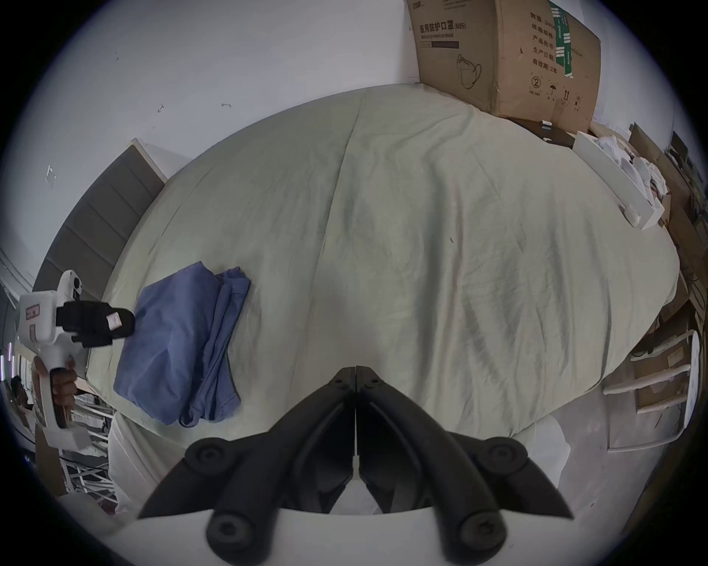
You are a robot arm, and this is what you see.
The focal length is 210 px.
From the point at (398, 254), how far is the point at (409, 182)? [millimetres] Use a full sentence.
As the crow flies, the point at (398, 254) to the point at (409, 182) is 121 millimetres.

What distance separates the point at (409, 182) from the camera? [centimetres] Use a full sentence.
The depth of the point at (409, 182) is 25.0 centimetres.

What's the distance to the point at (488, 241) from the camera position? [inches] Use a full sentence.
From the lens, the point at (488, 241) is about 7.3 inches away.

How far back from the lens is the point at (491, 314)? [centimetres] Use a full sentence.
The point at (491, 314) is at a depth of 15.3 centimetres.

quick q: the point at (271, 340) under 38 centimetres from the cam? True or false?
True

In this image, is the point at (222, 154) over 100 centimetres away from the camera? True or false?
False

